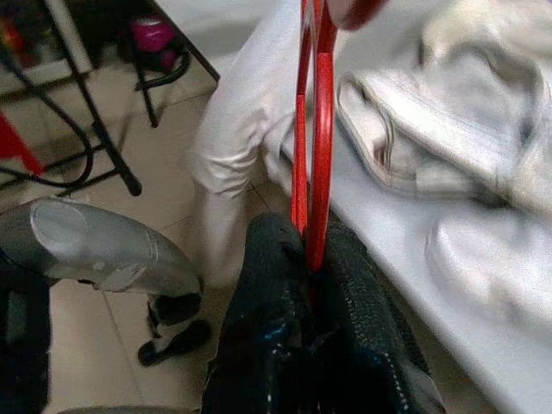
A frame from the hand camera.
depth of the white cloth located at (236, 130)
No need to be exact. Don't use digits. Thirty-seven centimetres
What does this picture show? A dark two-fingered gripper holds a red looped object beside a pale table with white fabric items on it, above a tiled floor.
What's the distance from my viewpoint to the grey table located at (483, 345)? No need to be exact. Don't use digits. Twenty-four centimetres
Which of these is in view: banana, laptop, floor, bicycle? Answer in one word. Floor
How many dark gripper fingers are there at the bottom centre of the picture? Two fingers
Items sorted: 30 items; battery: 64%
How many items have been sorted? 30 items have been sorted.
